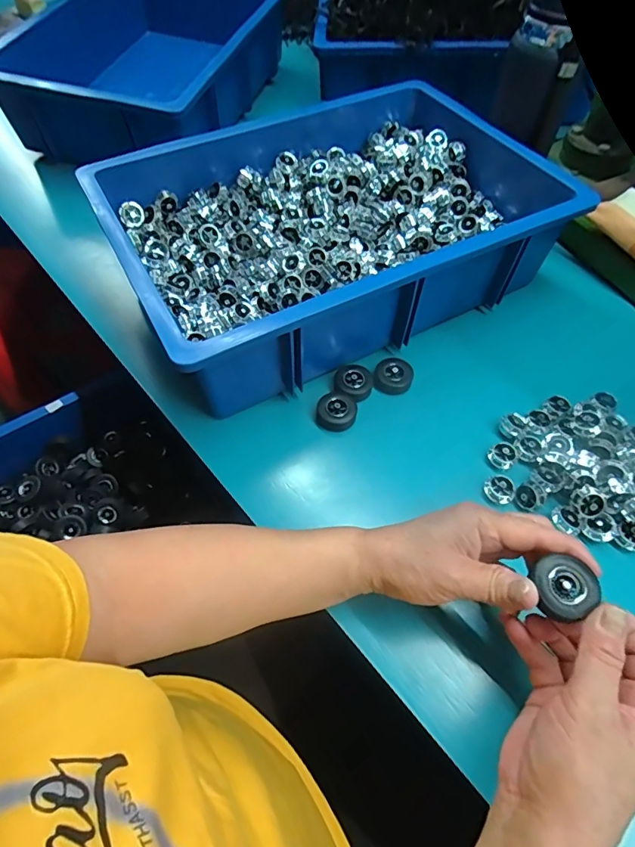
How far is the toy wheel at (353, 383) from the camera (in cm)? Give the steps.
Opposite edges: (332, 383), (373, 383)
Real size ≈ 4.0 cm
Size in the image = 373 - 332 = 41 px
Focal length ≈ 460 px
Distance = focal length * real size / size in the image = 460 * 4.0 / 41 = 44.9 cm
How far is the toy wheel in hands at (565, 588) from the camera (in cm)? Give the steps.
Opposite edges: (528, 577), (597, 577)
Real size ≈ 4.1 cm
Size in the image = 597 - 528 = 69 px
Distance = focal length * real size / size in the image = 460 * 4.1 / 69 = 27.3 cm
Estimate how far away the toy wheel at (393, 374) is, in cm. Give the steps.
Opposite edges: (372, 376), (413, 376)
Real size ≈ 4.1 cm
Size in the image = 413 - 372 = 41 px
Distance = focal length * real size / size in the image = 460 * 4.1 / 41 = 46.0 cm
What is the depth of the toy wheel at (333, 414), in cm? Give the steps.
Opposite edges: (315, 412), (357, 412)
Real size ≈ 4.0 cm
Size in the image = 357 - 315 = 42 px
Distance = focal length * real size / size in the image = 460 * 4.0 / 42 = 43.8 cm
